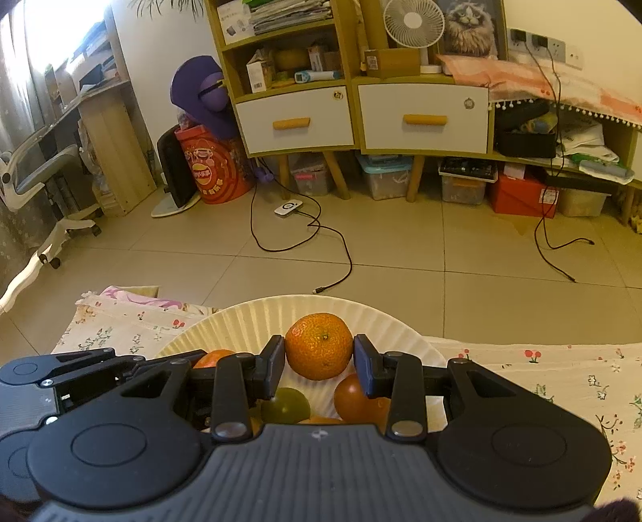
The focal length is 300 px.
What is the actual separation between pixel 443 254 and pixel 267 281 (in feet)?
1.550

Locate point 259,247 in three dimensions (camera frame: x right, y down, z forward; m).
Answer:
(-0.179, -0.079, 0.897)

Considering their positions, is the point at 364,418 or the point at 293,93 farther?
the point at 293,93

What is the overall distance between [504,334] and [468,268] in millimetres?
208

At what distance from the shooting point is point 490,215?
817 millimetres

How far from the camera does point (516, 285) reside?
0.615 m

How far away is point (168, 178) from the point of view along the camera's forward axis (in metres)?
1.062

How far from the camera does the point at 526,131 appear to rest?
0.602 metres

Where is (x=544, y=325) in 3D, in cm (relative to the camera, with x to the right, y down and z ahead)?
(50.4, 11.8, 51.9)

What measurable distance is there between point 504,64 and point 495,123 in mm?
208

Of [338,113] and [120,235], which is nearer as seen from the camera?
[338,113]

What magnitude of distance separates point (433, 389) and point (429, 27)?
0.943 metres

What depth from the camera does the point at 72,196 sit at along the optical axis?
144.5 centimetres

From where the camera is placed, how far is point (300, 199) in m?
1.044

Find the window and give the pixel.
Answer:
[52,36]

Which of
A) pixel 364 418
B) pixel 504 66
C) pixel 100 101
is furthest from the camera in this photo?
pixel 100 101

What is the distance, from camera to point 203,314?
0.866ft

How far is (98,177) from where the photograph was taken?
124.8cm
